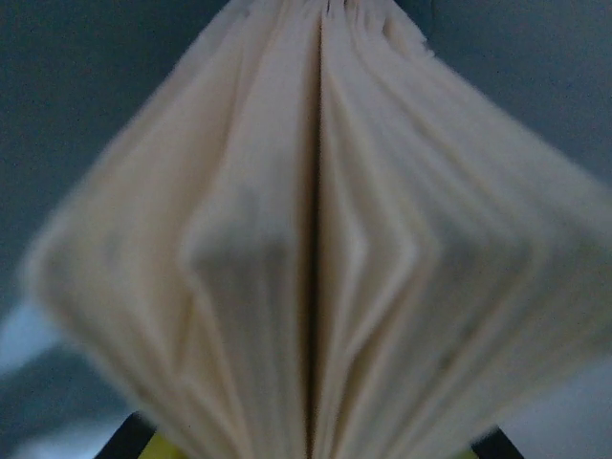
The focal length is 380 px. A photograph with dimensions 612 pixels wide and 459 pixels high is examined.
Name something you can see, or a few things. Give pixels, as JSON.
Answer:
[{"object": "book", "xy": [316, 240]}]

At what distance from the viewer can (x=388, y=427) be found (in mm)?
59

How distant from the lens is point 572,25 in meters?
0.149

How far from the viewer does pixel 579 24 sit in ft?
0.484

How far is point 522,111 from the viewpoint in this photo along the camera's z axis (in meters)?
0.166

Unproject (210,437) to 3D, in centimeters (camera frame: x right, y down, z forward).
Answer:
(-1.5, 3.3, 5.9)

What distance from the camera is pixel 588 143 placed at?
152 millimetres

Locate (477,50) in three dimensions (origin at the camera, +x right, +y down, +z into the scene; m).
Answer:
(0.078, -0.081, 0.168)

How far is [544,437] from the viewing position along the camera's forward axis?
0.617 ft

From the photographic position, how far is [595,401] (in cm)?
16.7

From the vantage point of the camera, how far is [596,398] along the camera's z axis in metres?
0.167
